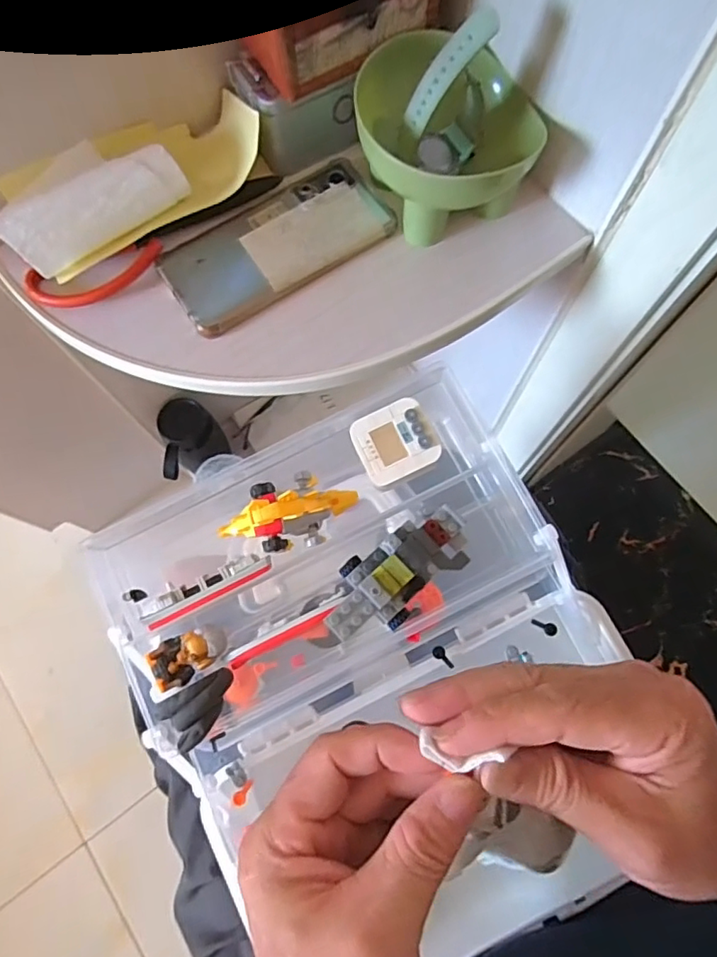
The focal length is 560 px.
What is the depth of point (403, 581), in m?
0.282
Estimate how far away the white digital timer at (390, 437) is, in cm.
30.5
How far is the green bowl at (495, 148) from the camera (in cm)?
39.4
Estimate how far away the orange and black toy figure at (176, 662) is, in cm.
29.8
